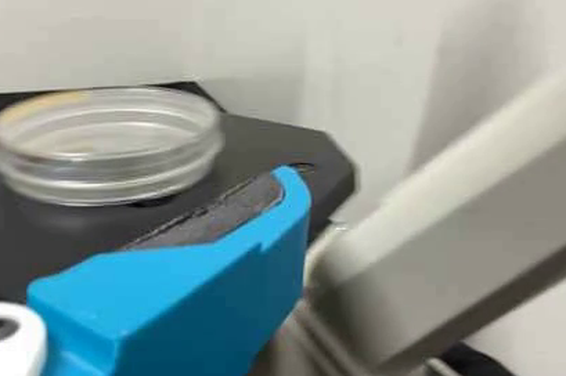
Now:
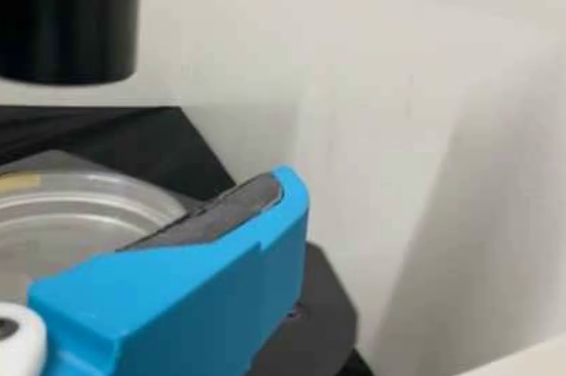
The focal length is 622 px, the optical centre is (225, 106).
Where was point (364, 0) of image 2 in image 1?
out of view
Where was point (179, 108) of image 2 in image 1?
[195, 83]
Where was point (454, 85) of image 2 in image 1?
[437, 11]
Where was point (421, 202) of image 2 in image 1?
[415, 120]
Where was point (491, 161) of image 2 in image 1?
[471, 71]
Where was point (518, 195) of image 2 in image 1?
[493, 96]
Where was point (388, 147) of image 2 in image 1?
[385, 77]
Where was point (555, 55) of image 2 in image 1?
out of view
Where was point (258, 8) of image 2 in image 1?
out of view
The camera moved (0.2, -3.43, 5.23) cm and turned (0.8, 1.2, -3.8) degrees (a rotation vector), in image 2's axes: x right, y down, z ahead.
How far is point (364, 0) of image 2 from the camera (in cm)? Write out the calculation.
Match in image 1: out of view, so can't triangulate
Depth by eye ≈ 44.0 cm
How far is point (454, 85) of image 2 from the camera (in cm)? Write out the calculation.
Match in image 1: (437, 11)
Lens distortion: small
Corrected for the turn = (437, 11) rotated by (-0.8, -1.2, 3.8) degrees = (428, 34)
Shift in y = 34 - 85 = -51 px
Pixels from centre = 34 - 106 = -72 px
Depth = (focal length · move down - pixels from centre · move ahead) / shift = (622 · (-3.43) - (-72) · 5.23) / (-51) = (-2133.46 - (-376.56)) / (-51) = -1756.9 / (-51) = 34.4 cm
